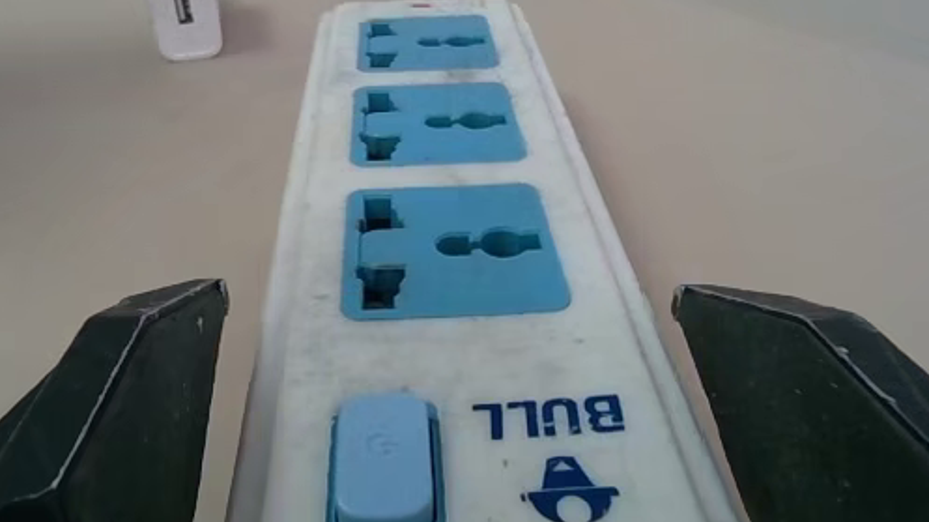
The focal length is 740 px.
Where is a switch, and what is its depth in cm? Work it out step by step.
Position in the image: (380, 472)
Edges: (334, 469), (433, 466)
Size in pixels = sqrt((433 - 334)^2 + (469 - 466)^2) = 99 px
True size ≈ 1.1 cm
Distance from the camera = focal length * true size / size in pixels = 740 * 1.1 / 99 = 8.2 cm
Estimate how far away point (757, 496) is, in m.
0.085
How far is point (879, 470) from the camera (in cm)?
6.6
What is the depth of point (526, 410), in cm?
8.9
